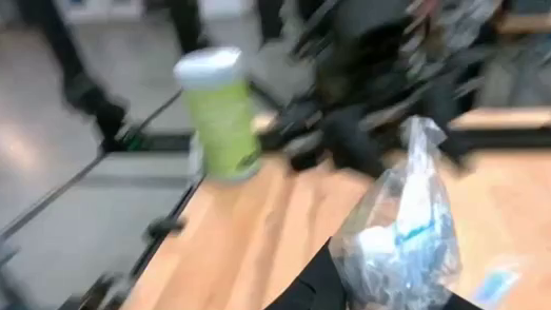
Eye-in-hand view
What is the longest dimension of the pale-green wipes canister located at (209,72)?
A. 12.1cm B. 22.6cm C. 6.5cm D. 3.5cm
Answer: B
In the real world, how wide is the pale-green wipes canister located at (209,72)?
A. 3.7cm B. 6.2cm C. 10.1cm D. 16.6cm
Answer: C
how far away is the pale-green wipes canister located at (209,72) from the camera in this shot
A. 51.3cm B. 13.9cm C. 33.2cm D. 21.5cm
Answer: A
